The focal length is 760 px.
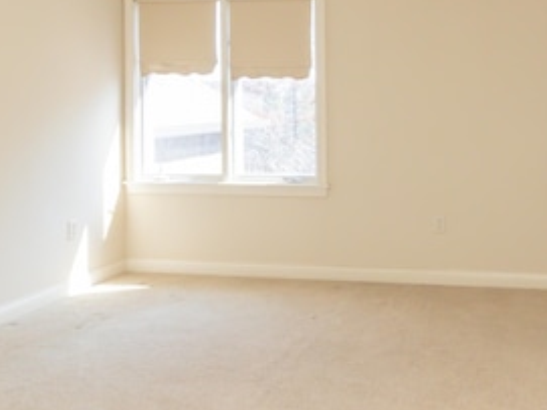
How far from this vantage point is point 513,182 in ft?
16.6

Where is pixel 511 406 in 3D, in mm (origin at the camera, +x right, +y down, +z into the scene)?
(996, 837, 3165)

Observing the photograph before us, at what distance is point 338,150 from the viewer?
5386 millimetres

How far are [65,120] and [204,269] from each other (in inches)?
58.4

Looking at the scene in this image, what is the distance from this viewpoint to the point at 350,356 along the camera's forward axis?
3863mm

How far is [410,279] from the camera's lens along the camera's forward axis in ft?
17.5

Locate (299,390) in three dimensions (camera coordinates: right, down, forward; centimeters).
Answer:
(13, 81, 345)

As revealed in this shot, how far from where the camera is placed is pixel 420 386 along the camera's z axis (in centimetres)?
343

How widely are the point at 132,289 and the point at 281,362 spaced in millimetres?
1830

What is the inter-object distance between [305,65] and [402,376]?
8.44ft

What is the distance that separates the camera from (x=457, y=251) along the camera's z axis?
5242mm

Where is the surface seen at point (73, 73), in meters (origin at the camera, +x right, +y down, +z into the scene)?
(-1.33, -0.89, 5.16)

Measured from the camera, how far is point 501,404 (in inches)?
126

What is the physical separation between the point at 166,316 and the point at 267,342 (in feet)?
2.68

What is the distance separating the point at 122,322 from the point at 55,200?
101 cm

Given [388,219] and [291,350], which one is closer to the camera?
[291,350]

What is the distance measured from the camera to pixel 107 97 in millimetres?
5590

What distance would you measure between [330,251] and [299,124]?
37.3 inches

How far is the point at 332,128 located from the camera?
5378 millimetres

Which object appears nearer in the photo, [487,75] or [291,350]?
[291,350]
